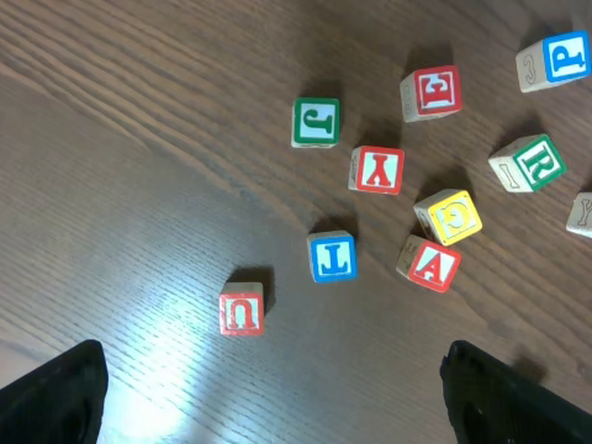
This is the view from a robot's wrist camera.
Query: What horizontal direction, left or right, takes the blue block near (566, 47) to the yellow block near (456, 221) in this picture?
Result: left
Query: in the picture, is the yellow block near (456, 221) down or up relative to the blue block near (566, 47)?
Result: down
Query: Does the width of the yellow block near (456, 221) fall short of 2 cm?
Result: no
